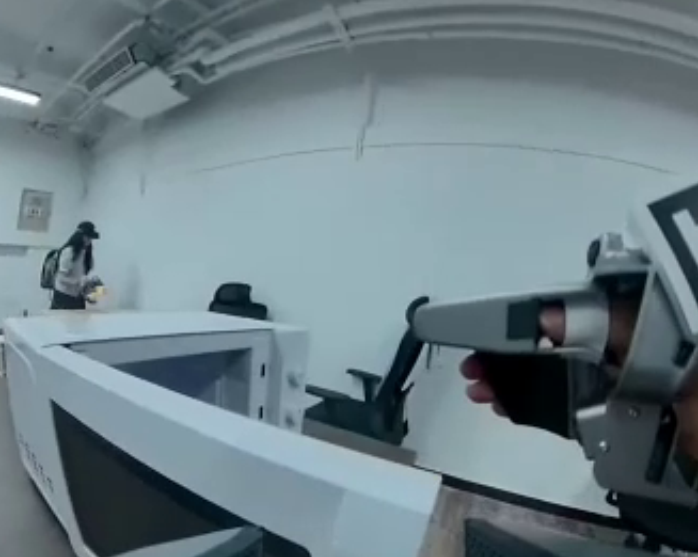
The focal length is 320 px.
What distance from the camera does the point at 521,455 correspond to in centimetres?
156.0

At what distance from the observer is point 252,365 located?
1.686 feet

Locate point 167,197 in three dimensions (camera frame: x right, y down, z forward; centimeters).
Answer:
(-182.2, -90.0, 316.3)

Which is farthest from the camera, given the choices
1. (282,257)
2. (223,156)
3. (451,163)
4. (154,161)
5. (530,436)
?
(154,161)

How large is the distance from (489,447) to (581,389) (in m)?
1.912

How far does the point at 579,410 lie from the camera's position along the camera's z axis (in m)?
0.136

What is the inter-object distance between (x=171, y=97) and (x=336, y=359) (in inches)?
115.57

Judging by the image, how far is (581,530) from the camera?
1237mm

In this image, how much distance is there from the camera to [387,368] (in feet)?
6.532

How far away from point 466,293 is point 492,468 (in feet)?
3.569

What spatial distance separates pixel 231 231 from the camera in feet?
8.872

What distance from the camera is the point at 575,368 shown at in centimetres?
14.8

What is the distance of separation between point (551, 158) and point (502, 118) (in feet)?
1.301

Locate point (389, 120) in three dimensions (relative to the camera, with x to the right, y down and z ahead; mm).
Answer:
(268, -1096, 2236)

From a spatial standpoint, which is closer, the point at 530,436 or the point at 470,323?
the point at 470,323

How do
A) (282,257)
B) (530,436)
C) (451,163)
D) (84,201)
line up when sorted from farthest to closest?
(84,201) → (282,257) → (451,163) → (530,436)

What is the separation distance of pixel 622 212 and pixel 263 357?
79.35 inches

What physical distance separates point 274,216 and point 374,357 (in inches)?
52.15

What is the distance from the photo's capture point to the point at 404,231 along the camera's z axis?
6.802 ft

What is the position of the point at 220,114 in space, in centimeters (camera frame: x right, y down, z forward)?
(-118.3, -160.3, 298.3)

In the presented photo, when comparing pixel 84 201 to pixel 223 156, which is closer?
pixel 223 156

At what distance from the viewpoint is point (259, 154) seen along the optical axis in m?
2.684

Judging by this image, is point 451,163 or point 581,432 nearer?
point 581,432
